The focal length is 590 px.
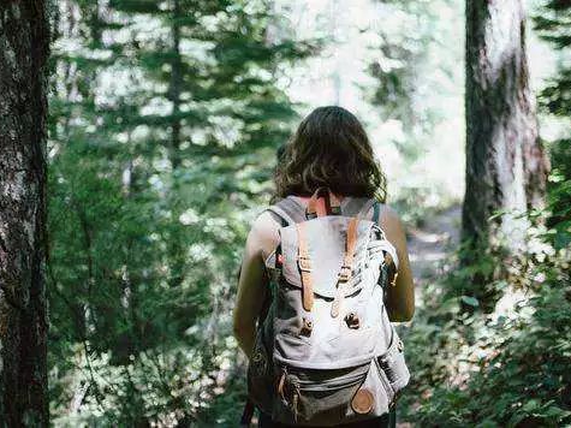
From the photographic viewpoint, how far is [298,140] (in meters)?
2.52

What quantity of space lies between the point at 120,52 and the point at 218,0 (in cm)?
172

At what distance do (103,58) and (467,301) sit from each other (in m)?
7.04

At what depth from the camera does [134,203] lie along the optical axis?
607 centimetres

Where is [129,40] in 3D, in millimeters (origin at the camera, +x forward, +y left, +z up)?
(9756, 2514, 2804)

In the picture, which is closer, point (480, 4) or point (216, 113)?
point (480, 4)

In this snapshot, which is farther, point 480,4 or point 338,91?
point 338,91

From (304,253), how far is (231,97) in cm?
793

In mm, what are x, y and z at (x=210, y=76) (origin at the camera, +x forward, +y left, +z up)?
(9758, 1207, 2240)

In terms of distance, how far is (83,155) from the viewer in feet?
21.2

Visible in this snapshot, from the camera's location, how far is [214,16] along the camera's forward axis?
940cm

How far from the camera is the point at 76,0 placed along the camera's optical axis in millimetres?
8132

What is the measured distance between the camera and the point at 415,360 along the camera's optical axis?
5.59 metres

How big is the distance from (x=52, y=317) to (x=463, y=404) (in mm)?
3254

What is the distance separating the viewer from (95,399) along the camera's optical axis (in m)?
4.79

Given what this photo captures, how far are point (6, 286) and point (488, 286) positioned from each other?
416 centimetres

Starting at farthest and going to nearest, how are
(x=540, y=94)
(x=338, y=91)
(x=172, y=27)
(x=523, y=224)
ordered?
1. (x=338, y=91)
2. (x=172, y=27)
3. (x=540, y=94)
4. (x=523, y=224)

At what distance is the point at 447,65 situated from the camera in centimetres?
1892

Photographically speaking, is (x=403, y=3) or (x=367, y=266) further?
(x=403, y=3)

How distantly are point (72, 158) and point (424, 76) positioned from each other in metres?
14.3

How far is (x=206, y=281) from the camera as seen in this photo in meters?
5.91

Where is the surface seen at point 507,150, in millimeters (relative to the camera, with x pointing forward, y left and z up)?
(5558, -2121, 602)

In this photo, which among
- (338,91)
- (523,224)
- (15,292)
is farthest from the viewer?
(338,91)
